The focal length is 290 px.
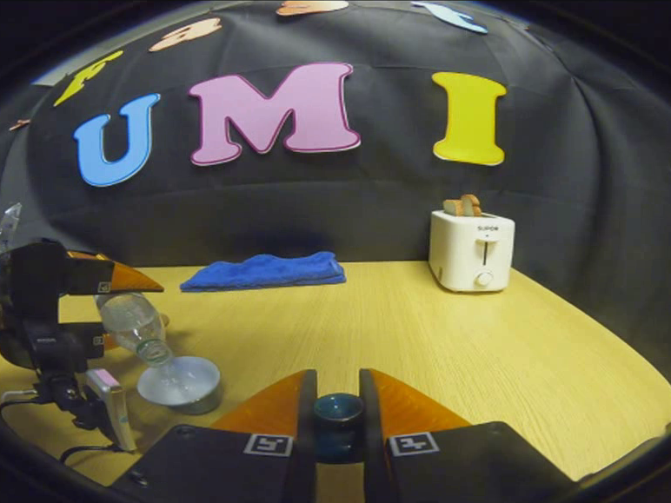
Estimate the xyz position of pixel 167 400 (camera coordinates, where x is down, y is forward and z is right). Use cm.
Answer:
(14.0, 17.2, -14.5)

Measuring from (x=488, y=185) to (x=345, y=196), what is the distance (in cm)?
34.6

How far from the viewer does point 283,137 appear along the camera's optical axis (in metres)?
0.572

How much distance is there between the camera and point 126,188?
1.984 ft

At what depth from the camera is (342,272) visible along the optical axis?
618mm

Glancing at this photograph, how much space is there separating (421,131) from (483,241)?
0.324 metres

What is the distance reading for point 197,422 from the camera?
0.628ft

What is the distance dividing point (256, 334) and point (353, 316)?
0.154m

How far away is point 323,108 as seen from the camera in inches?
21.56

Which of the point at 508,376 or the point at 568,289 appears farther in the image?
the point at 568,289

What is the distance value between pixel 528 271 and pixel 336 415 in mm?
757

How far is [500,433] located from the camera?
58 millimetres

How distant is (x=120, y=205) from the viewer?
0.623 metres

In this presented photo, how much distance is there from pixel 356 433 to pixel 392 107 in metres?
0.649

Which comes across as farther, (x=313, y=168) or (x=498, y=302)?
(x=313, y=168)

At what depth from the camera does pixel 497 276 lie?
0.437m

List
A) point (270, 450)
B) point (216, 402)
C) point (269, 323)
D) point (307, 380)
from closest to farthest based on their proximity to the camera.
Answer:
point (270, 450) < point (307, 380) < point (216, 402) < point (269, 323)

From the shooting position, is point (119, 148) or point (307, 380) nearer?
point (307, 380)

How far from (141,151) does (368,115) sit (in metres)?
0.585

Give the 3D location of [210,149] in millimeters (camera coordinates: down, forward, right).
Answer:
(-280, 577, -294)

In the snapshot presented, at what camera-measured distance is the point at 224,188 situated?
0.617 m

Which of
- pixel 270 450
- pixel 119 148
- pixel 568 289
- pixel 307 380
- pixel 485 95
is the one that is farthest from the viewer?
pixel 568 289

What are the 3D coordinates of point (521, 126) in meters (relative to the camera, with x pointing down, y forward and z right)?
(-0.364, 0.509, 0.454)
